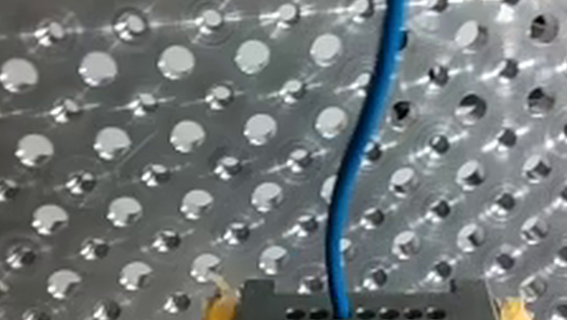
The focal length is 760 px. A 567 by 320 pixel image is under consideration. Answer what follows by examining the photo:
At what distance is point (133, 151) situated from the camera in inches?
8.44

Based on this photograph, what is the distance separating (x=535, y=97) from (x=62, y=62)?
0.129 meters

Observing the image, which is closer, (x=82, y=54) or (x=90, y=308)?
(x=82, y=54)

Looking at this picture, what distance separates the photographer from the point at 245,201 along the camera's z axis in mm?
220

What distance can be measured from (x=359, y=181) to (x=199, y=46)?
0.058 m

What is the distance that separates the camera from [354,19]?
0.207 meters

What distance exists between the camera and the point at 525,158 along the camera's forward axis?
8.69 inches

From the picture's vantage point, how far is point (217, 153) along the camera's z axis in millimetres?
216

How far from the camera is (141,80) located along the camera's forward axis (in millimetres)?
209

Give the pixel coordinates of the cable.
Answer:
(364, 133)

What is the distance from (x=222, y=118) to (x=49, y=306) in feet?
0.247

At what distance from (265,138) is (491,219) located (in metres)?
0.073

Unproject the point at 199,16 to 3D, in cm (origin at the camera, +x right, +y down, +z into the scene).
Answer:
(-2.1, -3.7, 20.5)

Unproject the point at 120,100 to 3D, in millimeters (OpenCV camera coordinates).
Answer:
(-43, -16, 210)

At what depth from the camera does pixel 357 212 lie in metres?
0.223

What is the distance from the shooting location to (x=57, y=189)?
216 mm
